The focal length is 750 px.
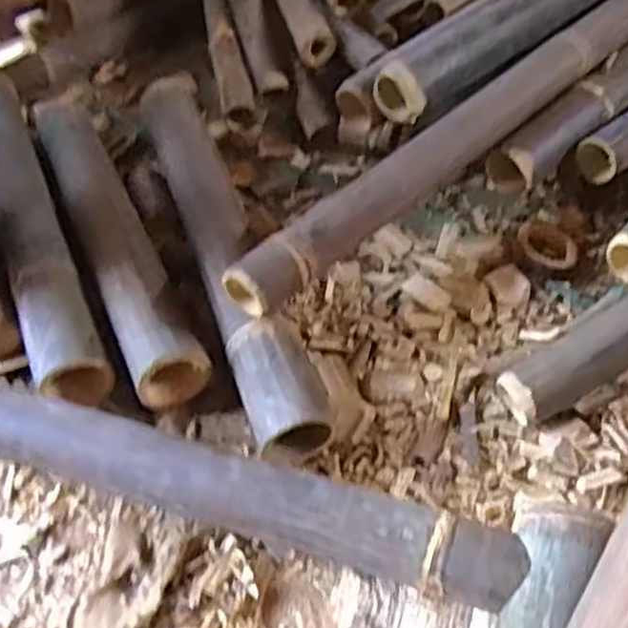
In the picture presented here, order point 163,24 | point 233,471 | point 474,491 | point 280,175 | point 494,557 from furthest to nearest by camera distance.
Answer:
point 163,24 > point 280,175 > point 474,491 > point 233,471 > point 494,557

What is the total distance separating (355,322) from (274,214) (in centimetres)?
21.5

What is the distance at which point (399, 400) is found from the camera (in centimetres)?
78.0

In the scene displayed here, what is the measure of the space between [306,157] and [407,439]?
0.450 m

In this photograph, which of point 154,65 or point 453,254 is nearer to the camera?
point 453,254

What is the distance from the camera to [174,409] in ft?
2.602

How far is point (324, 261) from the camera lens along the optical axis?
30.01 inches

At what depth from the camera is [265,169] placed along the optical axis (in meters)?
1.020

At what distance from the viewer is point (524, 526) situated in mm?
579

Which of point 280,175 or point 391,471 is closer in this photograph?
point 391,471

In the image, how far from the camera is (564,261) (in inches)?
34.15

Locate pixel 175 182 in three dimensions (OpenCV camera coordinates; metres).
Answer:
(-0.173, -0.163, 0.940)

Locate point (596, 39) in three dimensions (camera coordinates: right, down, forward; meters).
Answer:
(0.345, -0.334, 0.919)

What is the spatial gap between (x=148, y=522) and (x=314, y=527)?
0.676ft

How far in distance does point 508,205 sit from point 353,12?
0.334 m

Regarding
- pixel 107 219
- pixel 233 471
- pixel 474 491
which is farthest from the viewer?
pixel 107 219

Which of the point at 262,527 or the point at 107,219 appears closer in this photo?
the point at 262,527

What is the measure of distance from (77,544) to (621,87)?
802mm

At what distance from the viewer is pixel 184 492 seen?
62.0 centimetres

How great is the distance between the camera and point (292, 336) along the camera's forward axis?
0.748 meters

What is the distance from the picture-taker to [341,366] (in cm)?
81.1

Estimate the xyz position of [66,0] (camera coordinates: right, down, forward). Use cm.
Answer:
(-38.8, -49.1, 118.9)

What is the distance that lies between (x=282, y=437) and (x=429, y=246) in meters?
0.342
